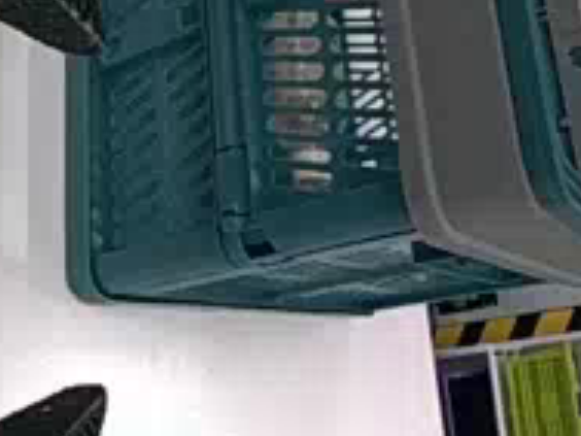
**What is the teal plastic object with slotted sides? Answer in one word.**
Basket

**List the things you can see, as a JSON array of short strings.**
["teal plastic basket", "grey band", "white surface", "black gripper fingertips", "black and yellow striped tape", "yellow-green object"]

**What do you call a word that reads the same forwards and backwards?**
A palindrome

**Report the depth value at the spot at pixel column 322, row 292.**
46.0 cm

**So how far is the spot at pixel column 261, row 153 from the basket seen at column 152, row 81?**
8.5 cm

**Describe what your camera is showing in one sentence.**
A teal plastic basket with slotted sides and a wide grey band is on a white surface between two dark gripper fingertips, with black and yellow striped tape and something yellow-green in the background.

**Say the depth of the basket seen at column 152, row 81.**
35.4 cm

